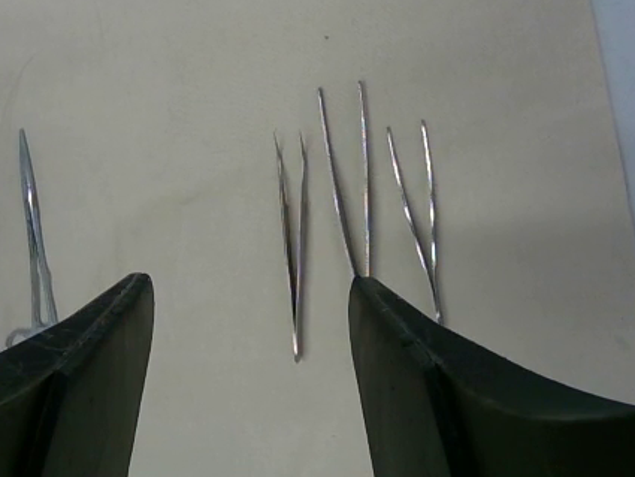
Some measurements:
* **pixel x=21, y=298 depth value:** 14.2 in
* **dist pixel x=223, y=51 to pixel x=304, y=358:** 6.5 in
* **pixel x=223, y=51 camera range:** 11.9 in
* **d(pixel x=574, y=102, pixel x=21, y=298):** 13.0 in
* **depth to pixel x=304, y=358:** 12.3 in
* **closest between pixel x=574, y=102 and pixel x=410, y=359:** pixel x=410, y=359
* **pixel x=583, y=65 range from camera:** 10.3 in
